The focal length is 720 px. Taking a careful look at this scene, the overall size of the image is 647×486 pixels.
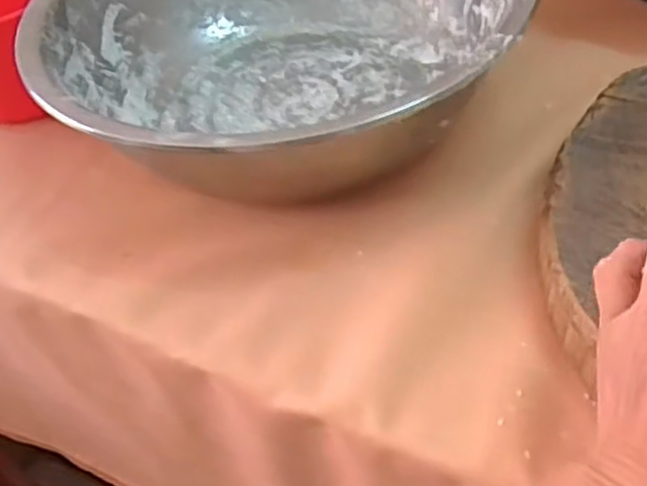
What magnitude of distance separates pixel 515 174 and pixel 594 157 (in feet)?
0.205

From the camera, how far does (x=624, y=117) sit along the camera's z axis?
44.4cm

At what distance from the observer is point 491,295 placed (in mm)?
413

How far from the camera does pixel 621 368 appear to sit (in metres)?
0.278

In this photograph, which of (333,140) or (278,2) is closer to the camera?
(333,140)

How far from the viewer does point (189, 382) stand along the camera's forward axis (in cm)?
43.9

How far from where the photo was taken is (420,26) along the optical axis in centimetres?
59.9

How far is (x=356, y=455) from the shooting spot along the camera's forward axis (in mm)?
384

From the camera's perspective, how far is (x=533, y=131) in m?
0.499

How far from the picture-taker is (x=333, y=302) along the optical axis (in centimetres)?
42.4

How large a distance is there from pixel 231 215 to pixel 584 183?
0.226 metres

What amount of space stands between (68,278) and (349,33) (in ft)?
1.026

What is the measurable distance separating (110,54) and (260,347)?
287mm

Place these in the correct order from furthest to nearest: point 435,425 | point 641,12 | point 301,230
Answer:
point 641,12 → point 301,230 → point 435,425

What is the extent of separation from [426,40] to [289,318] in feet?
0.949

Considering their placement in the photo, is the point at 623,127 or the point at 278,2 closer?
the point at 623,127

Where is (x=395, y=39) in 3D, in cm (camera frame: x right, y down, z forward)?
(6.1, -17.3, 60.3)

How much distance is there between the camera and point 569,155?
1.406 feet

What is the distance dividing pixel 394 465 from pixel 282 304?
0.114 meters

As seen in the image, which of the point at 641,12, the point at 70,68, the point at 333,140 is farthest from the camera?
the point at 641,12

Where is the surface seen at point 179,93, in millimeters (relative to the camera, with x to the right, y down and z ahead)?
(-117, -122, 590)

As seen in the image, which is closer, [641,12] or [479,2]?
[479,2]

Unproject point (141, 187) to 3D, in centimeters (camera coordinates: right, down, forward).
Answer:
(-13.0, -4.0, 52.2)
